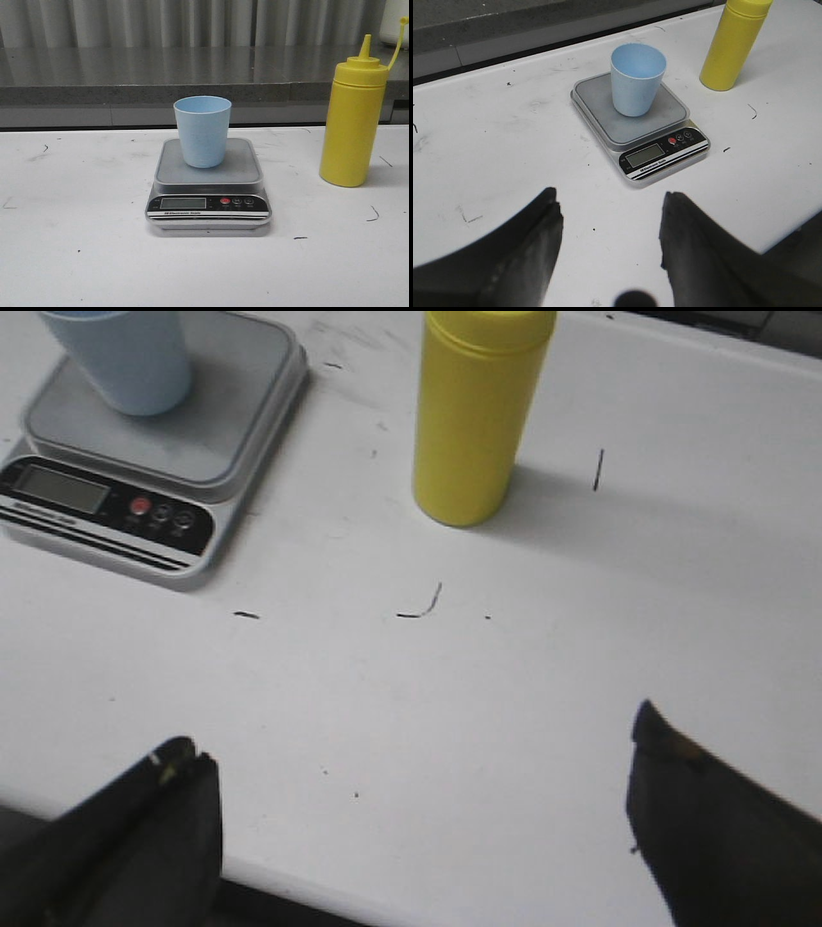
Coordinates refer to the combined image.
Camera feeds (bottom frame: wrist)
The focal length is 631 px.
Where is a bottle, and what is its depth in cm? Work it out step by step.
Location: (476, 415)
Endpoints: (418, 412), (525, 420)
Apparent span = √((525 - 418)² + (420 - 412)²) = 107 px
Real span ≈ 5.9 cm
Distance from the camera = focal length × real span / apparent span = 631 × 5.9 / 107 = 34.8 cm
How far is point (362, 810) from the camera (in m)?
0.34
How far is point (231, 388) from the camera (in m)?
0.41
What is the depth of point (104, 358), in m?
0.34
